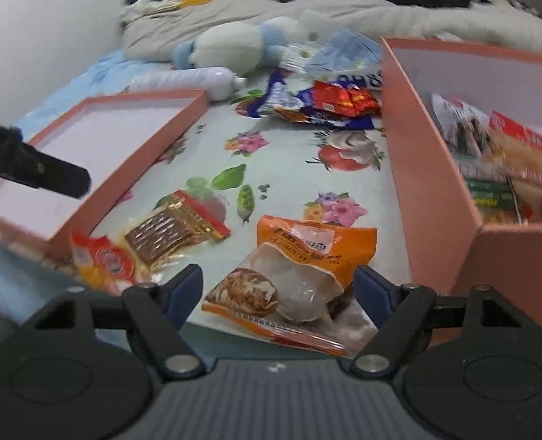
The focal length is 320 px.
Of pixel (420,27) and pixel (437,366), the one with the larger depth is pixel (420,27).
In the real scene, pixel (533,206) and pixel (420,27) are separated by 58.0 cm, point to point.
Depth-wise, of pixel (258,170) and pixel (262,384), the nearer is pixel (262,384).
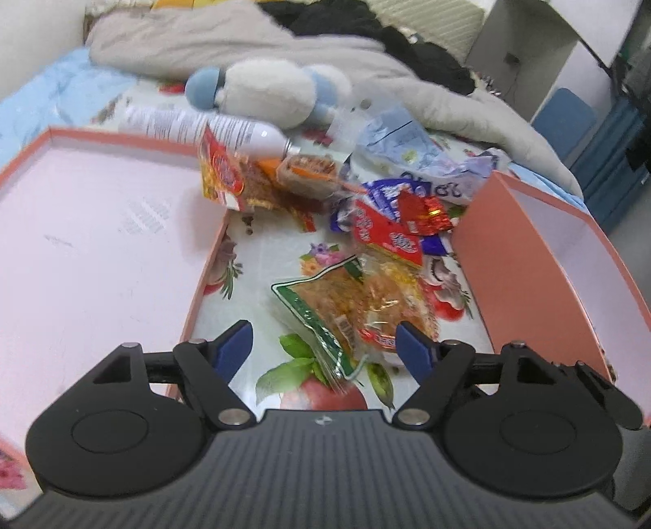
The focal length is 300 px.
Of pixel (271,227) and pixel (259,347), the one with the larger depth is pixel (271,227).
In the real scene, pixel (259,347) and pixel (500,73) are separated by 234.4 cm, point to point.
Depth-wise, of pixel (154,191) and pixel (88,322), the nearer is pixel (88,322).
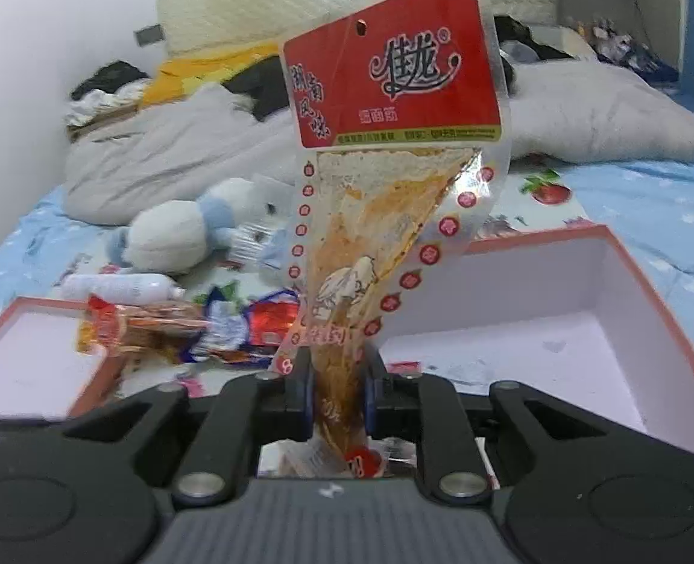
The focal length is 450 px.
Of pixel (156,89) and pixel (441,373), the one with the larger depth is pixel (156,89).
In the real scene, pixel (156,89) and pixel (441,373) are separated by 176.5 cm, point to point.
Depth-wise, of pixel (441,485) and pixel (374,417), the nearer is pixel (441,485).
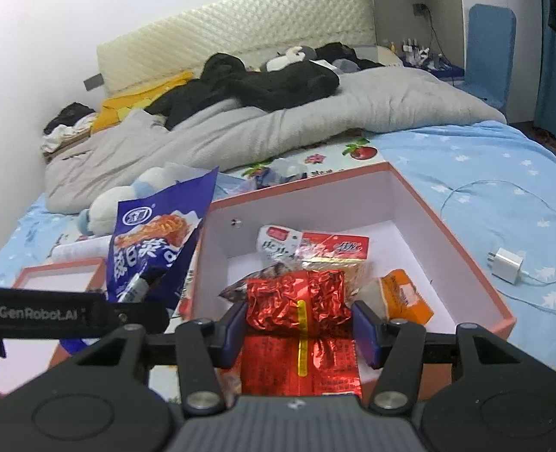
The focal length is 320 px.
Of pixel (464,85) and pixel (353,200), the one with the larger depth is pixel (464,85).
In the real scene, pixel (488,63) and pixel (233,63) are separated by 131.6 cm, point to point.
Depth-wise, of pixel (349,78) and pixel (488,63), the nearer is pixel (349,78).
